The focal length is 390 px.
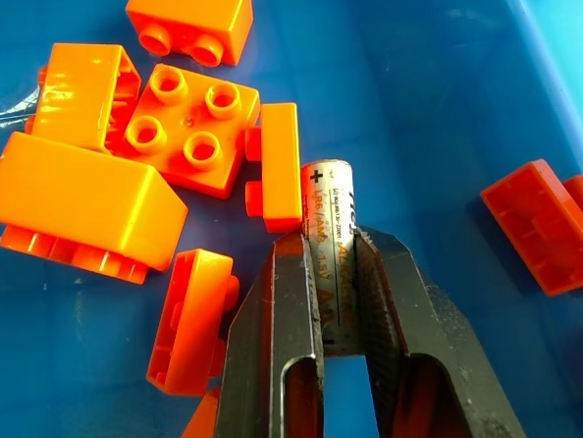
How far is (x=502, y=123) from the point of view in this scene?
11.4cm

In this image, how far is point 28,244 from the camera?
7.9cm

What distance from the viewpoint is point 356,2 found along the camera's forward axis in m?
0.13

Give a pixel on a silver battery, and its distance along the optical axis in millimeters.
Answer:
(331, 205), 93 millimeters

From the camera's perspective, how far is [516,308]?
0.330ft

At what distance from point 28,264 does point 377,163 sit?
99 millimetres

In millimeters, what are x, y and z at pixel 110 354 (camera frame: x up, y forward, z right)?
(-34, 96, -45)

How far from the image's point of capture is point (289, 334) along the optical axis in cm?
6.1

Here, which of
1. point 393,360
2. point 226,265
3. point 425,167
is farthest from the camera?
point 425,167

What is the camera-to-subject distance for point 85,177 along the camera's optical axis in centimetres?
7.8

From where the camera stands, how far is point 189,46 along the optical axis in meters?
0.11

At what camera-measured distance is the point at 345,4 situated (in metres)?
0.13

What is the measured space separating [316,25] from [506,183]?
7.7cm

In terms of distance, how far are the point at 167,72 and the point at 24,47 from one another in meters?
0.05

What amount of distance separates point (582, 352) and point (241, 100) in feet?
0.36

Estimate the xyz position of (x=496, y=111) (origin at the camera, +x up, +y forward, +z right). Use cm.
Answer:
(3.2, 11.5, 6.1)

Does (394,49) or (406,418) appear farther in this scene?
(394,49)

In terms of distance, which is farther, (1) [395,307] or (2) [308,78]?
(2) [308,78]
